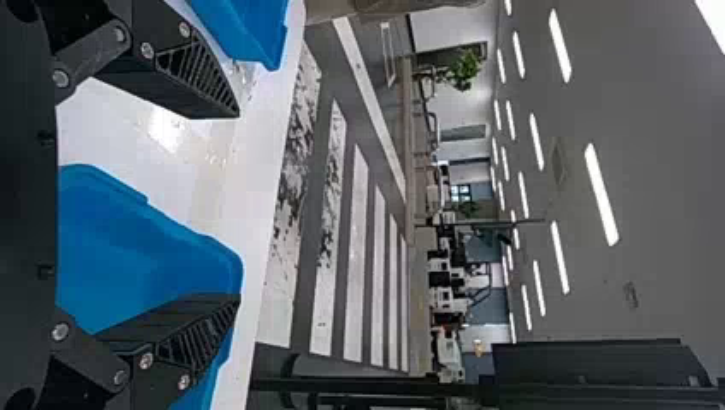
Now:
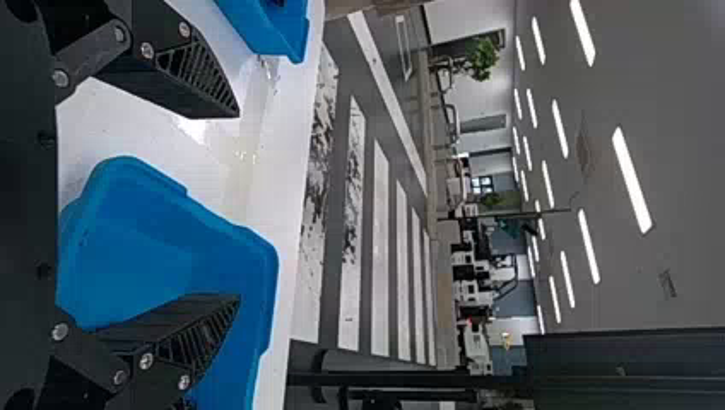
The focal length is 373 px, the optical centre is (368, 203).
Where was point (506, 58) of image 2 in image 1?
[488, 71]
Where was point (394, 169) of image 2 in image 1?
[373, 175]
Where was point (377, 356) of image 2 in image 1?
[349, 361]
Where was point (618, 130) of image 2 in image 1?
[590, 146]
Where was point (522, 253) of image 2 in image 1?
[496, 262]
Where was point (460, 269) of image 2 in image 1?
[436, 275]
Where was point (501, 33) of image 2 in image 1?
[484, 45]
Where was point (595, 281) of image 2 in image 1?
[565, 291]
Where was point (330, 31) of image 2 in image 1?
[314, 35]
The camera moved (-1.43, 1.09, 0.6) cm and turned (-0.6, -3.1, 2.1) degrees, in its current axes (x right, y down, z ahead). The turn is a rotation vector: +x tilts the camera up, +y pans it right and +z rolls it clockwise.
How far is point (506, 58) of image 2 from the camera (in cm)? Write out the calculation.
Same point in image 1: (488, 71)
Lens distortion: small
With the camera's turn undone = (488, 71) rotated by (0.6, 3.1, -2.1) degrees = (506, 59)
Shift in y = 59 − 58 = 1 px, too small to triangulate
Depth ≈ 955.8 cm
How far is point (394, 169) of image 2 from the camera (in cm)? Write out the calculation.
Same point in image 1: (373, 175)
Lens distortion: small
With the camera's turn undone = (373, 175) rotated by (0.6, 3.1, -2.1) degrees = (392, 170)
Shift in x = 392 − 394 = -2 px, too small to triangulate
Depth ≈ 487.0 cm
